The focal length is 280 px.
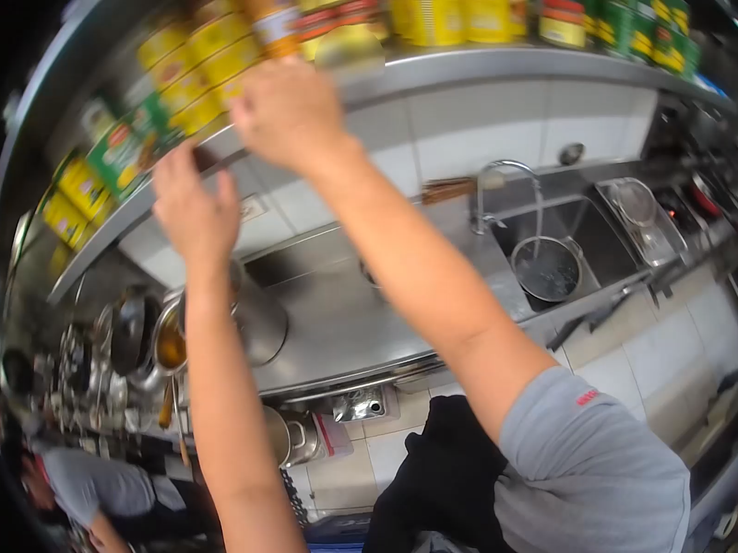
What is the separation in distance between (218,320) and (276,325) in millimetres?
586

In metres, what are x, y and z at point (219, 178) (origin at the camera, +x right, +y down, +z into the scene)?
(-0.184, -0.118, 0.295)

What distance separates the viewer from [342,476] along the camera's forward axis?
1.21 meters

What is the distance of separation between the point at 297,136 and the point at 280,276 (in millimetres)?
941

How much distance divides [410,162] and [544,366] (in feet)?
2.05

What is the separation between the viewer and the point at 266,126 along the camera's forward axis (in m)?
0.22

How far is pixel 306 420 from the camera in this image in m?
1.13

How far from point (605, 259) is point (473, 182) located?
1825 mm

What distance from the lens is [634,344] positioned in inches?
40.46

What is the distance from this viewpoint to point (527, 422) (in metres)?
0.18

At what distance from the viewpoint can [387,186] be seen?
0.25 metres

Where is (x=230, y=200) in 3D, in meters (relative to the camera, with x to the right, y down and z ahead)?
(-0.161, -0.087, 0.290)

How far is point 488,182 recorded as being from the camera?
0.70 meters

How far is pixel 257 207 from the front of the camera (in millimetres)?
726

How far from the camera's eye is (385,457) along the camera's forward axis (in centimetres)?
122.0

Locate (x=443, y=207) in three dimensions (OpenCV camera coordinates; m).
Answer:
(0.222, -0.211, 0.818)
